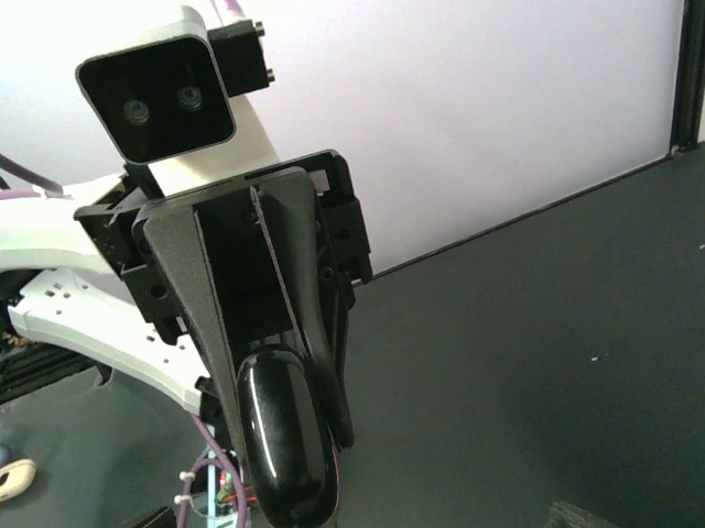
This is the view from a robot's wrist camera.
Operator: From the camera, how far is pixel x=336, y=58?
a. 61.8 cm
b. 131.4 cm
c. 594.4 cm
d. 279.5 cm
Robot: a. 61.8 cm
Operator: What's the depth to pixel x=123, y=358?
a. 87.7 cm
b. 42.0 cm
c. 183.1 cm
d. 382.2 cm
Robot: b. 42.0 cm
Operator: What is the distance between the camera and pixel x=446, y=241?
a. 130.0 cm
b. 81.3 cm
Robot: b. 81.3 cm
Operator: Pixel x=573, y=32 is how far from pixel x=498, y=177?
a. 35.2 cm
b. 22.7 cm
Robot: b. 22.7 cm
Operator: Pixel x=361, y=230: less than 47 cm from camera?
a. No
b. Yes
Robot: b. Yes
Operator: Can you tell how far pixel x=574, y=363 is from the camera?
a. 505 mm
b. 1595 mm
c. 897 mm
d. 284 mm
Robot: a. 505 mm
